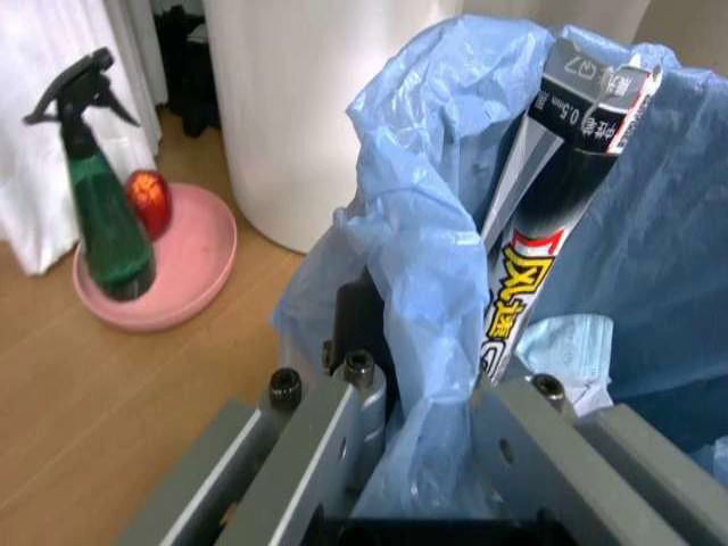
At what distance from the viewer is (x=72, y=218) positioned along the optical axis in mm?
489

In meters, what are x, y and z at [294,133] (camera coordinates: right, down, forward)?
(-0.082, -0.132, 0.459)

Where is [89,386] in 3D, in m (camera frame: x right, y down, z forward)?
(-0.318, 0.098, 0.431)

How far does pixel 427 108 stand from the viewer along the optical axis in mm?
118

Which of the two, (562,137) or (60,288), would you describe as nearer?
(562,137)

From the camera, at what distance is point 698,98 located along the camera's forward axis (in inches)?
6.34

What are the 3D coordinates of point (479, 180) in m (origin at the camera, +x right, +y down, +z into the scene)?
(0.052, -0.031, 0.159)

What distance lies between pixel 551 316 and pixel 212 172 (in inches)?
22.85

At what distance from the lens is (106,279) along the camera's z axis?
1.491 feet

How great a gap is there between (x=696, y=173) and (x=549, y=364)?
98mm

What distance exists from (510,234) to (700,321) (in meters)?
0.117

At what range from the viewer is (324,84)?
419 mm

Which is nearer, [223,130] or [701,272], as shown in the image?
[701,272]

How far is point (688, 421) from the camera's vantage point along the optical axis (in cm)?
20.0

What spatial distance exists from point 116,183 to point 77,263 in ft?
0.383

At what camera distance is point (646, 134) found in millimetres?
176

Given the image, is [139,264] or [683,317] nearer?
[683,317]

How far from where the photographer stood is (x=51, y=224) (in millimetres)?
474

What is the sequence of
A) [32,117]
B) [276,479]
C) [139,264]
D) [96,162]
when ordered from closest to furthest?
[276,479] → [32,117] → [96,162] → [139,264]

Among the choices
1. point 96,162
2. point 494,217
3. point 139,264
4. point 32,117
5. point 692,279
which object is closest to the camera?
point 494,217

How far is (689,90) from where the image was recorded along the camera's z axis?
0.529 feet

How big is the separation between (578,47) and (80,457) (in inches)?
19.92

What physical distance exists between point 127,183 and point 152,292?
0.115m
